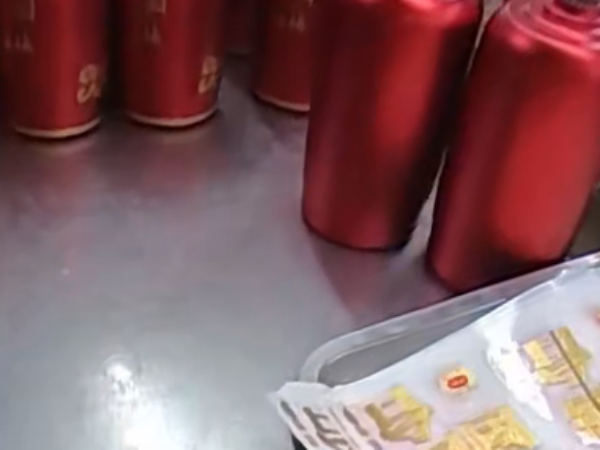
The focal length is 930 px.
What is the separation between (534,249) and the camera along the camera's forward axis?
55.2 centimetres

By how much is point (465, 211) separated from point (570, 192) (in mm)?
58

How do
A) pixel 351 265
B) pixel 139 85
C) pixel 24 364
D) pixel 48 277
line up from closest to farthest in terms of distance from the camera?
pixel 24 364 < pixel 48 277 < pixel 351 265 < pixel 139 85

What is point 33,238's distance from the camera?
55.0 centimetres

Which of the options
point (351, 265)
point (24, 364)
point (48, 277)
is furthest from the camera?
point (351, 265)

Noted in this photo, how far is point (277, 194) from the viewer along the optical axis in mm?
619

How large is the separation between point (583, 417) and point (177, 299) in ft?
0.718

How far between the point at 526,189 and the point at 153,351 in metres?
0.225

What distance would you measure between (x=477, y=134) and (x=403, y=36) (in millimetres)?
68

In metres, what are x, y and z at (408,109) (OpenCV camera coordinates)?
(0.063, -0.067, 0.547)

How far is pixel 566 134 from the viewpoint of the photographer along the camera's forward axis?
51.1cm

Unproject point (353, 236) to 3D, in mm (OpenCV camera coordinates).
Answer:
(33, 7, 590)

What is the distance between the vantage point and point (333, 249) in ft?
1.936

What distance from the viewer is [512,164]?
522mm

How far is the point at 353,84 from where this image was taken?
22.07 inches

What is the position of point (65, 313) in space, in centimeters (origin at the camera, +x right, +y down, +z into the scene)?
(-12.9, 4.9, 50.0)

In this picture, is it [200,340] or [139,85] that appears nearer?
[200,340]

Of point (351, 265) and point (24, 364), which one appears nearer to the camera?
point (24, 364)

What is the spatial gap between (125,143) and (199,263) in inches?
5.60

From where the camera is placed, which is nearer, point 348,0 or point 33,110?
point 348,0

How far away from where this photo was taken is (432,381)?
1.581ft

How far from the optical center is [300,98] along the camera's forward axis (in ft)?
2.276

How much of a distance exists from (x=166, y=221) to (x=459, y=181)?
182mm
